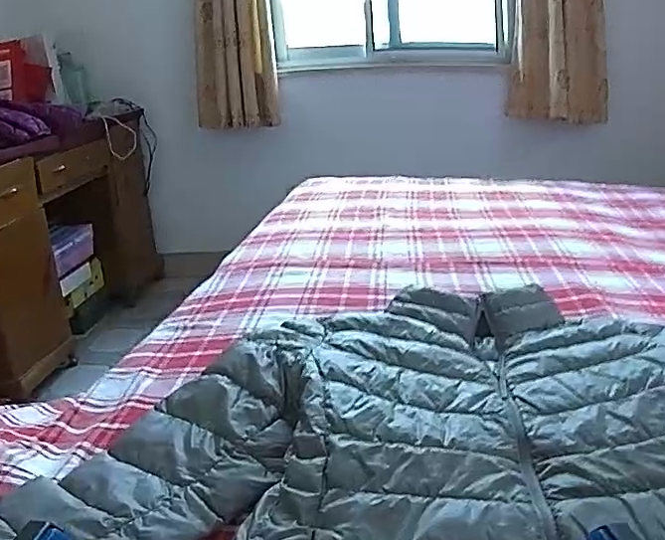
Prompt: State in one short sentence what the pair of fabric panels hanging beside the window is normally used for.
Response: Curtains are used to block light and give privacy.

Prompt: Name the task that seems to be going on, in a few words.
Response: Folding a jacket on a bed

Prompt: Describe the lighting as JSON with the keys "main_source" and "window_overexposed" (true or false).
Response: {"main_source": "daylight from the window", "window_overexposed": true}

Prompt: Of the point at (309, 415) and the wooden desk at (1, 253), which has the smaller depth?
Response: the point at (309, 415)

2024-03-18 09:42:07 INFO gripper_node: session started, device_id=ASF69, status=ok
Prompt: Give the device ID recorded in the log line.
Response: ASF69

